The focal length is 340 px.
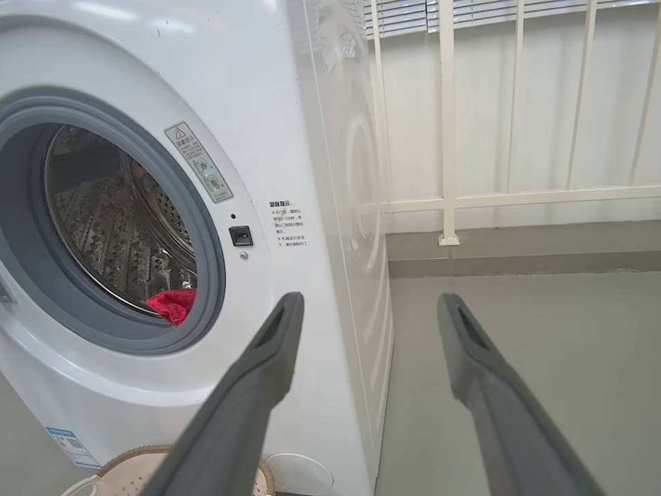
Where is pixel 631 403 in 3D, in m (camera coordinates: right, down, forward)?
(0.590, 0.304, 0.579)

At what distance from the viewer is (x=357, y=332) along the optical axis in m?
0.438

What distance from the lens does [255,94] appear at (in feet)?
0.977

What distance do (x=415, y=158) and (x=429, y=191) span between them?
0.446 feet

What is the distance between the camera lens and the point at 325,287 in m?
0.354

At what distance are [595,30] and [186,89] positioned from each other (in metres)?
1.283

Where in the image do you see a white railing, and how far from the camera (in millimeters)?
(539, 193), 1148 millimeters

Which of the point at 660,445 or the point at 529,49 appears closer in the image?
the point at 660,445

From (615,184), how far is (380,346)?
3.634 feet

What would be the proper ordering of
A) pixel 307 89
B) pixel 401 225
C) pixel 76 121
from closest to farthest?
1. pixel 307 89
2. pixel 76 121
3. pixel 401 225

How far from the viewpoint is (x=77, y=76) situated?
350 millimetres

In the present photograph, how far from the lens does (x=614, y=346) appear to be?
2.390ft

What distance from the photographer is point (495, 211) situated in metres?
1.322

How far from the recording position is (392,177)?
1330mm

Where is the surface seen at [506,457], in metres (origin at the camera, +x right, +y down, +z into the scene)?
(0.032, 0.039, 0.056)

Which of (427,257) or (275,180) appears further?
(427,257)

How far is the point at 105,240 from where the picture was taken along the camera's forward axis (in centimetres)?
72.6

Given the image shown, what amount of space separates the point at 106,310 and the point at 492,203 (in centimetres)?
118.2
